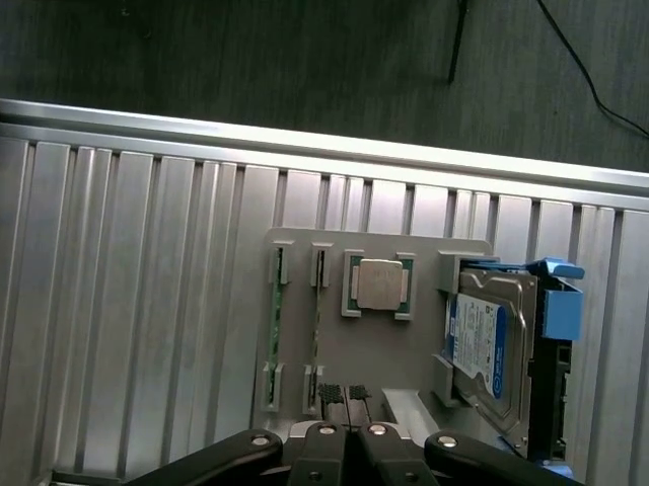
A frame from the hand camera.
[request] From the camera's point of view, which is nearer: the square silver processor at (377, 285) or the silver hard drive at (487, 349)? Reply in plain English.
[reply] It's the silver hard drive.
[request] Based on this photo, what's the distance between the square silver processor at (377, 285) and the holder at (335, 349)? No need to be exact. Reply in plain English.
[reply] roughly 0.07 m
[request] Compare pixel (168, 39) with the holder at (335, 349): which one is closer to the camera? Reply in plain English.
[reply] It looks like the holder at (335, 349) is nearer.
